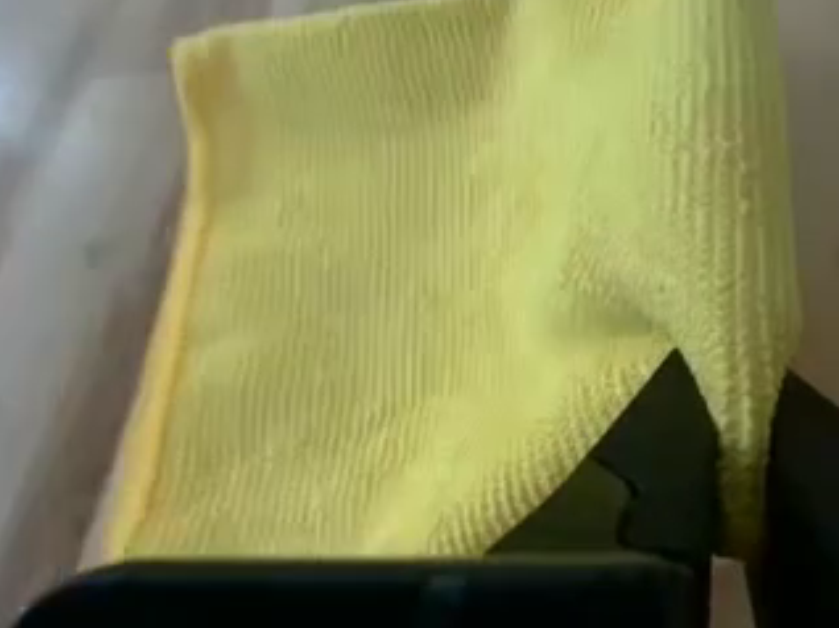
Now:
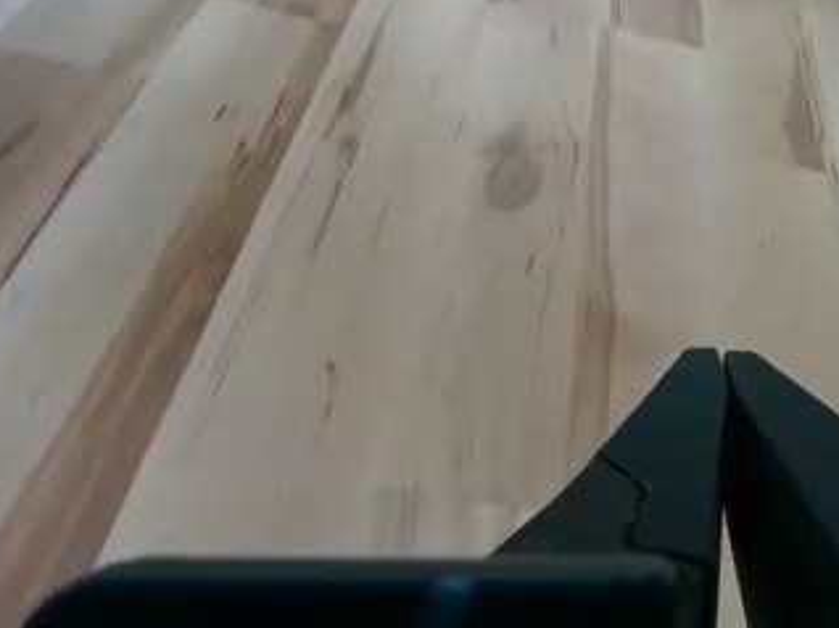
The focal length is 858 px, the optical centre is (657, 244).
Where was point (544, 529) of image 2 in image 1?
on the gripper
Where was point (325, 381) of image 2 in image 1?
out of view
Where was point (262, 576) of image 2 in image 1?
on the gripper
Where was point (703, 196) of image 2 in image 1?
hidden
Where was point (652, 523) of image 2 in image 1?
on the gripper
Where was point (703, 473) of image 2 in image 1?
on the gripper
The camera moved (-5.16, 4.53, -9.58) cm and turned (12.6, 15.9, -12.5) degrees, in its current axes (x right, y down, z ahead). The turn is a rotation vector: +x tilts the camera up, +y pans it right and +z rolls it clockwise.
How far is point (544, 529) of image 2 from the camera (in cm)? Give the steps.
Match in image 1: it moves with the camera, so can't triangulate
Estimated depth ≈ 6.2 cm
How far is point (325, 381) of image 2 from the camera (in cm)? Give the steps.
Match in image 1: out of view, so can't triangulate
Estimated depth ≈ 19.9 cm
